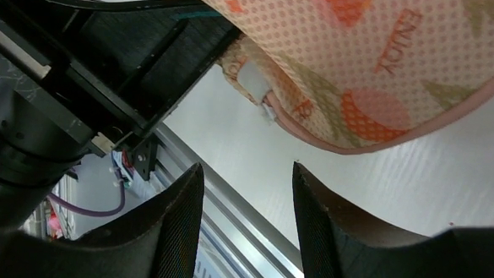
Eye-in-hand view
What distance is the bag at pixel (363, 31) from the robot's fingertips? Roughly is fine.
~3 in
